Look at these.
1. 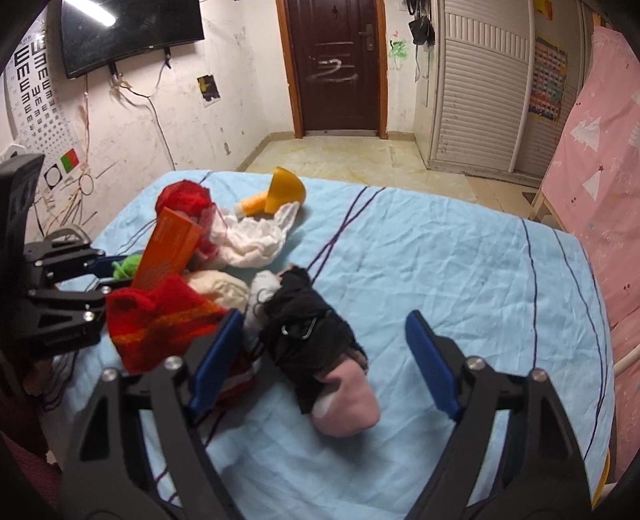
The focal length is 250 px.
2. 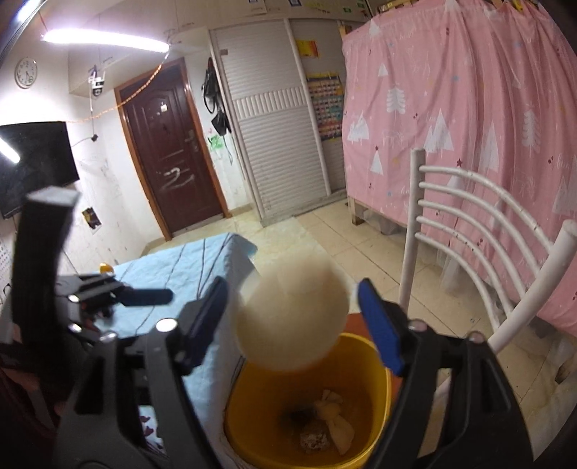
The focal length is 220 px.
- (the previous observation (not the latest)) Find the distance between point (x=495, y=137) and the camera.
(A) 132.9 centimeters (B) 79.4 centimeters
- A
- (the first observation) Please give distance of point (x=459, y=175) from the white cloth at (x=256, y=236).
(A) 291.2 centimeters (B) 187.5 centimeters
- B
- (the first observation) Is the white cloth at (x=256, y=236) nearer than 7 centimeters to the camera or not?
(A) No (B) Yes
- A
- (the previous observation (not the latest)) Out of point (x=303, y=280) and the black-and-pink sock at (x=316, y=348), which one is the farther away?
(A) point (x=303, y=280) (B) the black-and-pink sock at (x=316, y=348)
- A
